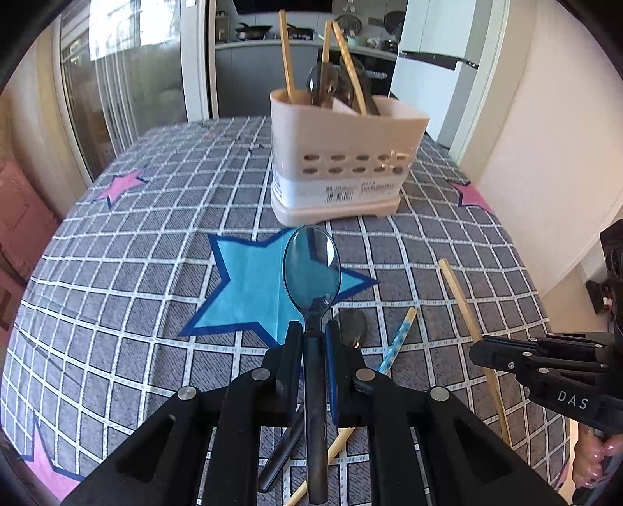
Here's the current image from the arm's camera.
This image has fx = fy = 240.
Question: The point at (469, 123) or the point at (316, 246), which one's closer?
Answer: point at (316, 246)

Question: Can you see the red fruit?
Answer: no

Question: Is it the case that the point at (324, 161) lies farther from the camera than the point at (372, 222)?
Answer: no

